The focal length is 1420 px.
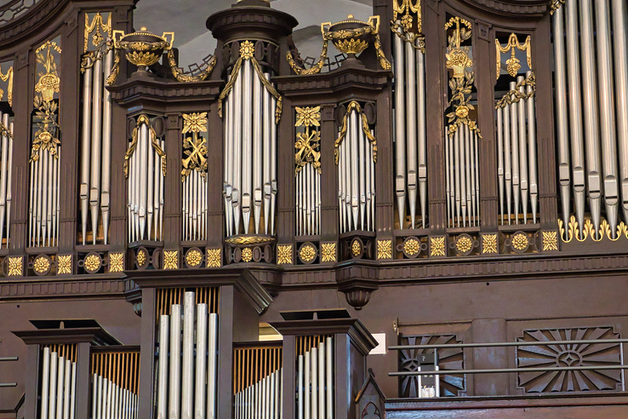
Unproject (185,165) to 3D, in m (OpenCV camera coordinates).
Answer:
(-1.04, -0.35, 11.58)

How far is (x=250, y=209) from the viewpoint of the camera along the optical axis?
11300 mm

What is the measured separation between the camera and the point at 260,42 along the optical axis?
38.8 feet

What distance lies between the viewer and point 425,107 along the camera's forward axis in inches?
450

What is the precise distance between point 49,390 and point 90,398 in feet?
0.97

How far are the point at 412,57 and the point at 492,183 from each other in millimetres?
1299

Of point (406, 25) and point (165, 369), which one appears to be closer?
point (165, 369)

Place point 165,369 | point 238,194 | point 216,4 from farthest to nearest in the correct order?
point 216,4 → point 238,194 → point 165,369

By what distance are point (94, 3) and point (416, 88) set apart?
2.94 metres

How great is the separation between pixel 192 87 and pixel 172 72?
405mm

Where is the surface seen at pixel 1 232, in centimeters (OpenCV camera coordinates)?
(-255, 19, 1182)

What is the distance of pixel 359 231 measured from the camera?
11072 millimetres

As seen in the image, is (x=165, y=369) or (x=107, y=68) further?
(x=107, y=68)

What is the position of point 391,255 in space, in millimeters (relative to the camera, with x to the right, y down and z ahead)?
(603, 352, 10987)

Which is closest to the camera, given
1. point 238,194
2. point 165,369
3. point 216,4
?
point 165,369

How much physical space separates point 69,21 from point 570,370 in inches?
206

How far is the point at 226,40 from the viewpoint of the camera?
11.9 metres

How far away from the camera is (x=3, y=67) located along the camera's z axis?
40.8ft

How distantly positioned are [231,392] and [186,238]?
7.17ft

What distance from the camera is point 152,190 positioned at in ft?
37.9

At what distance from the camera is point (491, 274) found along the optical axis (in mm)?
10806

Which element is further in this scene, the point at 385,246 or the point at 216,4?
the point at 216,4

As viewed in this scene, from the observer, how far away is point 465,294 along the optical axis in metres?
10.9
